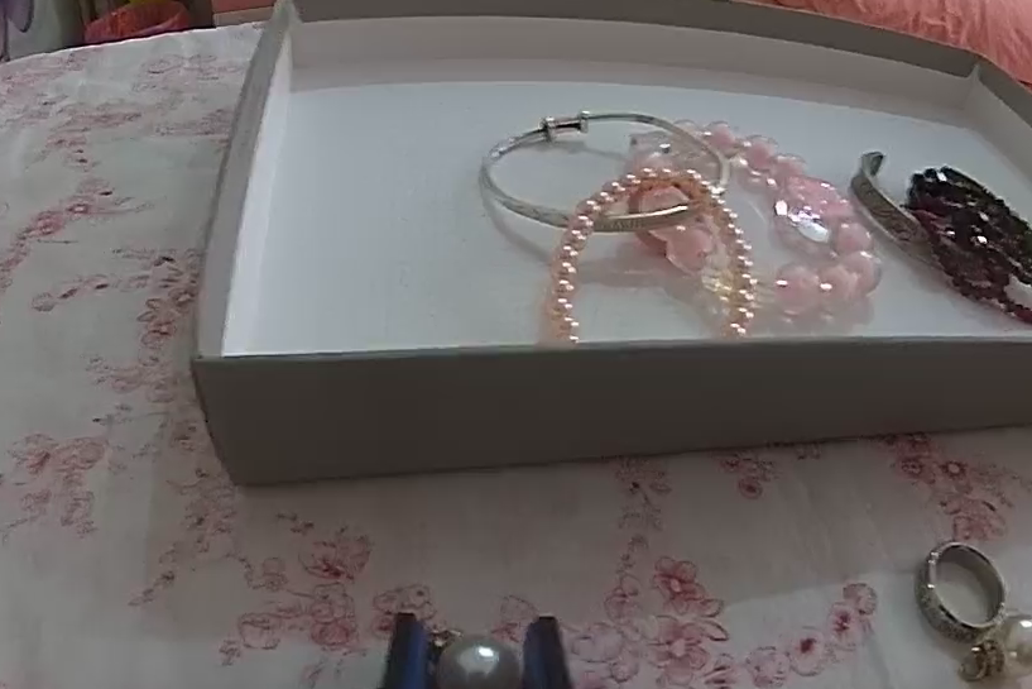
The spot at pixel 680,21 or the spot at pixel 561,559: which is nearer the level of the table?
spot at pixel 561,559
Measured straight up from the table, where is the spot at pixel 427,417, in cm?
2
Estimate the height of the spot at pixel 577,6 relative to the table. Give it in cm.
3
